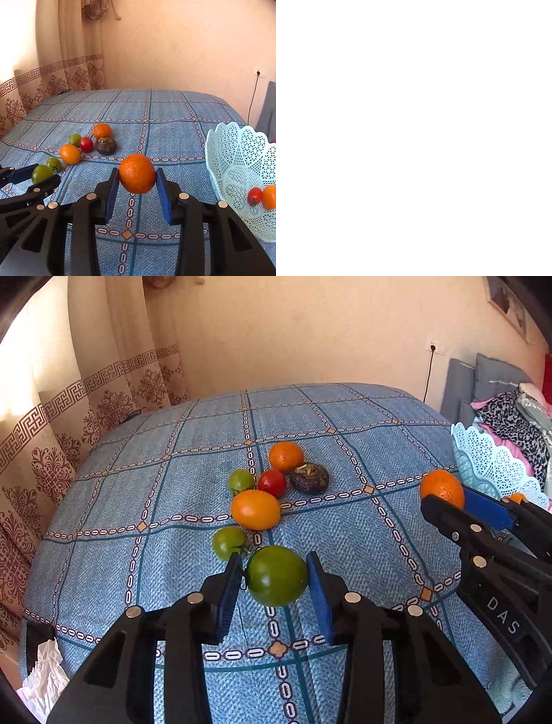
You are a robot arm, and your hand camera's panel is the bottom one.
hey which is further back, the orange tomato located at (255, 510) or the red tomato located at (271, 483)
red tomato
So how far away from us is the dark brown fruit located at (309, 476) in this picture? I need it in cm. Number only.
20.9
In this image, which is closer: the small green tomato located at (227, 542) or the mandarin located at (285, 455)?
small green tomato
